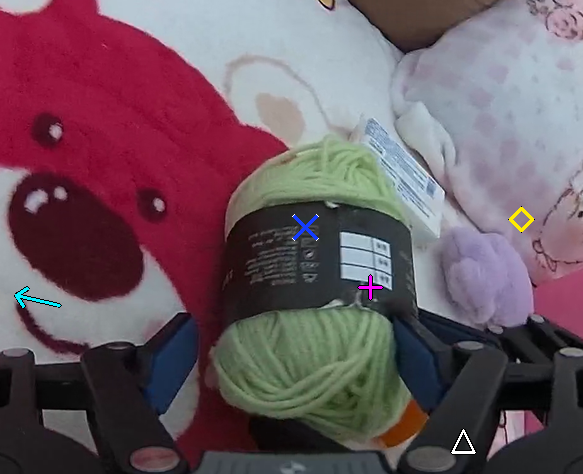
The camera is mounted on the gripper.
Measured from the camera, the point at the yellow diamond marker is 372 mm away.
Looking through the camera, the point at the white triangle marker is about 64 mm away.
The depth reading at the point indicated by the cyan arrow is 130 mm.
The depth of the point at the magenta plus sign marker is 138 mm.
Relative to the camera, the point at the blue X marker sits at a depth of 144 mm.
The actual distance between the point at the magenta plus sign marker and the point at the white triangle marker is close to 75 mm.
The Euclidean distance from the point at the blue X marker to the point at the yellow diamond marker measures 299 mm.
